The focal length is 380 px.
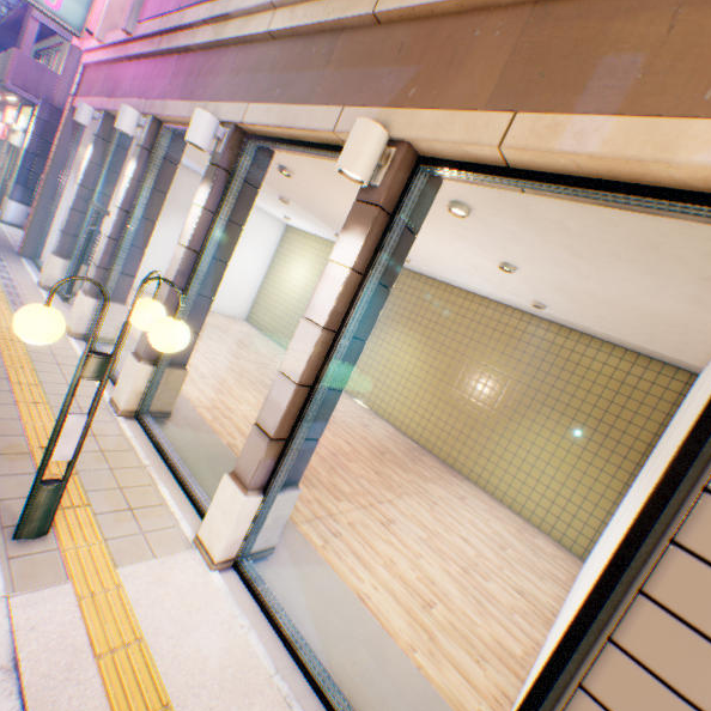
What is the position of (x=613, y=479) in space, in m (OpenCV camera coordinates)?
(5.33, 2.56, 7.99)

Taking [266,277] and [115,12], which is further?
[266,277]

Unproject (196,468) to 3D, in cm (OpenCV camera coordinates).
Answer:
(-210, 149, 506)

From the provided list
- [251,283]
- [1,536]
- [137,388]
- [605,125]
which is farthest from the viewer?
[251,283]

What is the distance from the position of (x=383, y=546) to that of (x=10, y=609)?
397 cm

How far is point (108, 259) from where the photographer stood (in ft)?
23.0

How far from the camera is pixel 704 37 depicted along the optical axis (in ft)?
6.69

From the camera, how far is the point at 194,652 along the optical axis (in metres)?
2.89

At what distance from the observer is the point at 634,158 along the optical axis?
84.0 inches

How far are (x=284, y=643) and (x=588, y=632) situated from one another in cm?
239

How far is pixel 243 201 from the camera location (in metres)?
5.37

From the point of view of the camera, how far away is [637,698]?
1741mm

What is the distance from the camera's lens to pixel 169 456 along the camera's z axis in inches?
192

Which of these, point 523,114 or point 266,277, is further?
point 266,277

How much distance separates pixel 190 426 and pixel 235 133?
4.26 m

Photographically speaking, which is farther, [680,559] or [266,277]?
[266,277]

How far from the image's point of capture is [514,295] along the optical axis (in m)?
8.11

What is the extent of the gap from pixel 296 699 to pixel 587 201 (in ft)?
14.0

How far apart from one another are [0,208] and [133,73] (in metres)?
12.3

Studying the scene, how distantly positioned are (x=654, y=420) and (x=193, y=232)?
9.09 metres

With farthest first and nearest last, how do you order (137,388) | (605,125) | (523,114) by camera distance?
(137,388), (523,114), (605,125)

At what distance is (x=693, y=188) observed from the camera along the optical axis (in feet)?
6.97

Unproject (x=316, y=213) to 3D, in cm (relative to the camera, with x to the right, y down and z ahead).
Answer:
(-99, -357, 958)
